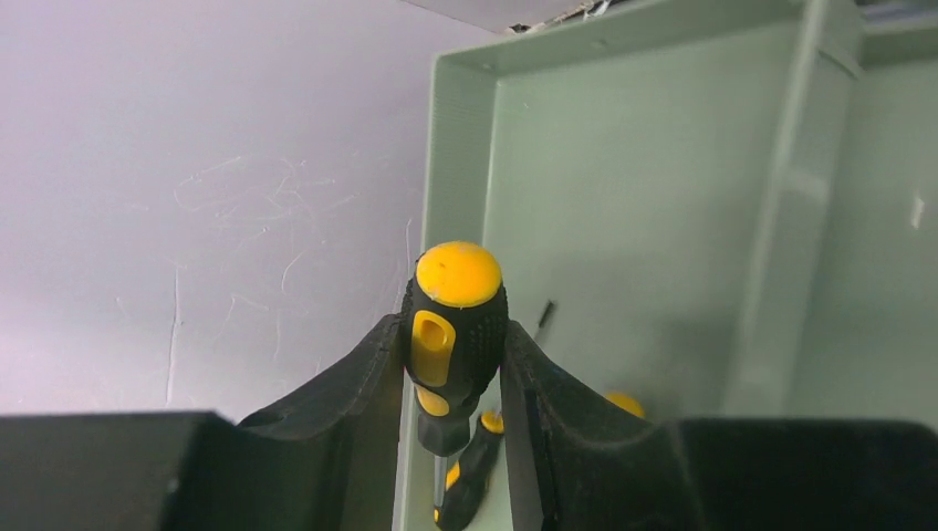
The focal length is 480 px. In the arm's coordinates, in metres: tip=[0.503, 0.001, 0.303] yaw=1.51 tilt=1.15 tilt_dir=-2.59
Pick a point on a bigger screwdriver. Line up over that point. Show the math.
Bigger screwdriver: at (454, 306)
Where the gripper would land: (621, 307)
Error right in the image ≈ 0.029 m (measured in the arm's xy plane; from this camera angle, the point appears left of the landing spot)
Error up in the image ≈ 0.011 m
Image right, in the arm's axes = (cos(yaw), sin(yaw)) = (cos(1.51), sin(1.51)) = (0.061, 0.998)
Image up, in the arm's axes = (-sin(yaw), cos(yaw)) = (-0.998, 0.061)
Move = error right × image right + error up × image up = 0.029 × (0.061, 0.998) + 0.011 × (-0.998, 0.061) = (-0.009, 0.030) m
Target = tip + move = (0.503, 0.001) + (-0.009, 0.030) = (0.494, 0.031) m
Distance to move = √((-0.009)² + 0.030²) = 0.031 m
Already lined up (within 0.02 m)? 0.031 ≥ 0.02, so no
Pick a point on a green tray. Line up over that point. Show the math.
Green tray: at (649, 132)
Where the gripper would land: (621, 307)
Error right in the image ≈ 0.013 m
Error up in the image ≈ 0.073 m
Image right, in the arm's axes = (cos(yaw), sin(yaw)) = (cos(1.51), sin(1.51)) = (0.061, 0.998)
Image up, in the arm's axes = (-sin(yaw), cos(yaw)) = (-0.998, 0.061)
Move = error right × image right + error up × image up = 0.013 × (0.061, 0.998) + 0.073 × (-0.998, 0.061) = (-0.072, 0.017) m
Target = tip + move = (0.503, 0.001) + (-0.072, 0.017) = (0.431, 0.018) m
Distance to move = √((-0.072)² + 0.017²) = 0.074 m
Already lined up (within 0.02 m)? 0.074 ≥ 0.02, so no
